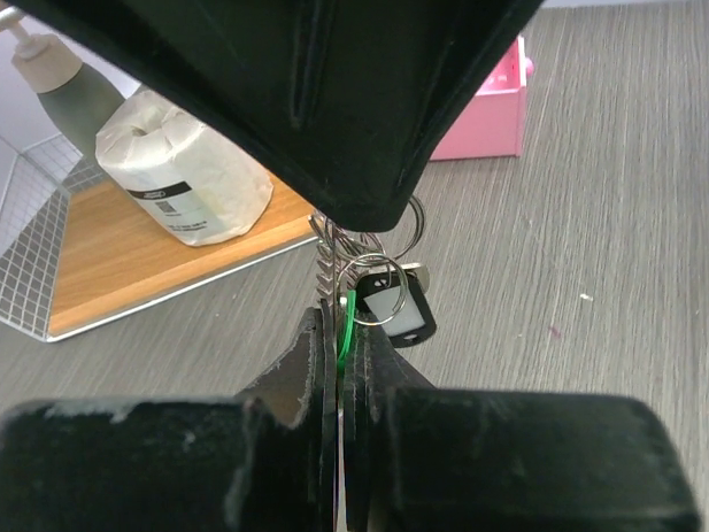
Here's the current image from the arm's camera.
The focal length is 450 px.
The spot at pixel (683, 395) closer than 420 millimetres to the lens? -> Yes.
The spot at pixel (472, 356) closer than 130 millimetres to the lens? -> No.
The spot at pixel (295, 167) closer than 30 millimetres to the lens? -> No.
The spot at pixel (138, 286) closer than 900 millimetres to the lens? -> Yes.
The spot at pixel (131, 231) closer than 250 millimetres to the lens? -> No.
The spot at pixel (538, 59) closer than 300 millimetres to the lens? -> No.
